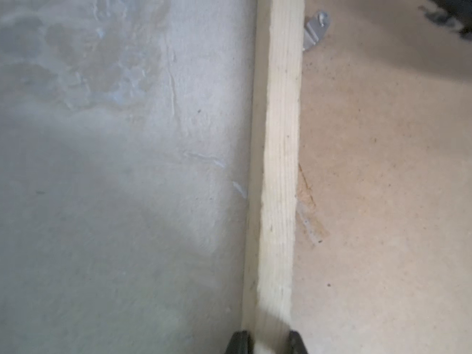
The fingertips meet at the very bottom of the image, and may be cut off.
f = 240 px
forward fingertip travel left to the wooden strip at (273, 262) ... 1.7 centimeters.
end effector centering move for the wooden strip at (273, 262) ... 0.3 centimeters right, then 2.6 centimeters up.
